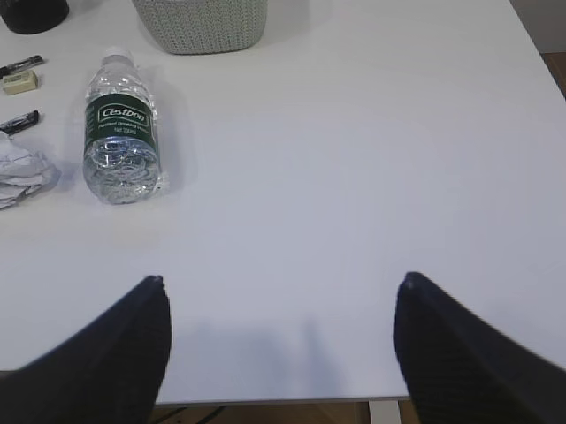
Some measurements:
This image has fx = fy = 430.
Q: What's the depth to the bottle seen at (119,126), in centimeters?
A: 36.8
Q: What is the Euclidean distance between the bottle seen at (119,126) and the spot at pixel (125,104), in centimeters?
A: 2.9
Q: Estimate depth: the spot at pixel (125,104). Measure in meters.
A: 0.387
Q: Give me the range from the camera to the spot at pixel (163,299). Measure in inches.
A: 4.4
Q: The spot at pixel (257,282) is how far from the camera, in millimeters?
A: 345
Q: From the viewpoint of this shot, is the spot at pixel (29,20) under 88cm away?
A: Yes.
